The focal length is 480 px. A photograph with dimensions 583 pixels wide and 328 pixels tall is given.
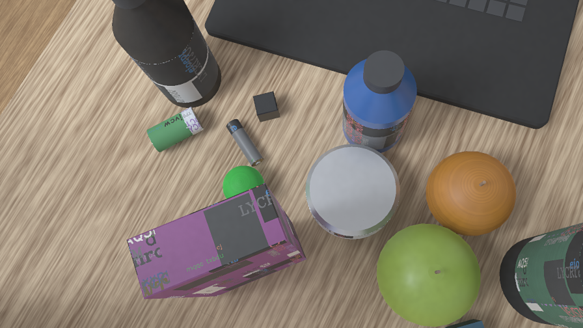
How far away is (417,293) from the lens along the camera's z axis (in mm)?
369

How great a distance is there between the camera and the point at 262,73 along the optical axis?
0.51 metres

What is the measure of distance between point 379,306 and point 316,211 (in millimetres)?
104

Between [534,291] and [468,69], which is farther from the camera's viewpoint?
[468,69]

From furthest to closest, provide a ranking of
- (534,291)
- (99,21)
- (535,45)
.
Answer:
1. (99,21)
2. (535,45)
3. (534,291)

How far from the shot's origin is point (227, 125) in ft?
1.59

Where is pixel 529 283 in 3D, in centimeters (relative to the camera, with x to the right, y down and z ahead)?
(18.1, 9.1, 36.6)

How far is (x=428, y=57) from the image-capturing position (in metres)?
0.48

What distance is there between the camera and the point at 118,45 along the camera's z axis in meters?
0.53

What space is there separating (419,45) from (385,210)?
0.585 feet

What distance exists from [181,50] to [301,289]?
0.24 metres

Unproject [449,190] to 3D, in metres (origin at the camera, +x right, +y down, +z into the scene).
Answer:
(0.130, 0.022, 0.397)

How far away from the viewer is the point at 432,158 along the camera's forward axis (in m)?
0.47

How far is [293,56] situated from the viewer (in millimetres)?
499

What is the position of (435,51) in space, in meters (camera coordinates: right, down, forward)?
(0.144, -0.112, 0.483)

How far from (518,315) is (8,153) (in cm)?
52.7

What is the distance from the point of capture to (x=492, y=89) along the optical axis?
0.47 metres

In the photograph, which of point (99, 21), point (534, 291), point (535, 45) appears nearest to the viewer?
point (534, 291)

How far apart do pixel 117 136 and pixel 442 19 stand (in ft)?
1.17

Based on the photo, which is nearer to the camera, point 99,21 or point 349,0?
point 349,0

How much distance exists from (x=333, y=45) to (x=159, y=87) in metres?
0.18

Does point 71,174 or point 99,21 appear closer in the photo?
point 71,174

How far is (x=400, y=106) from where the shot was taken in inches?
15.05
